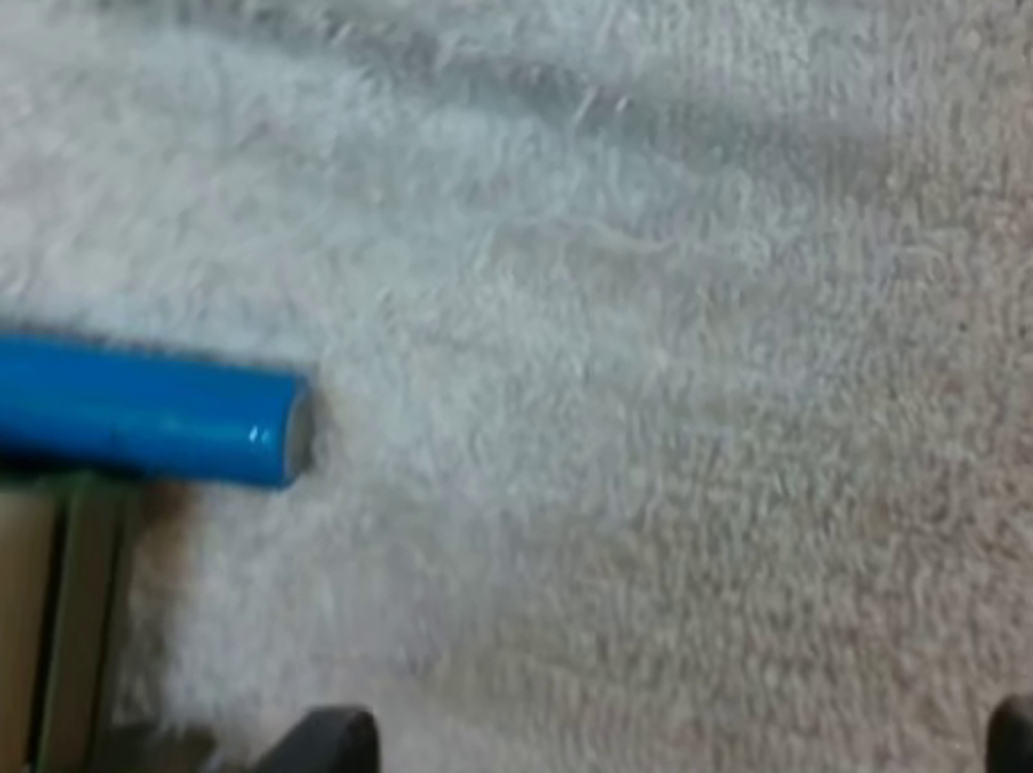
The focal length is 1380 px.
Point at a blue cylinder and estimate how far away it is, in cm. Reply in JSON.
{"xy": [80, 405], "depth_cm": 20.1}
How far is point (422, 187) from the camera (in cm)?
21.4
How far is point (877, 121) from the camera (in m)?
0.211
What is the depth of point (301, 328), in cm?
21.6
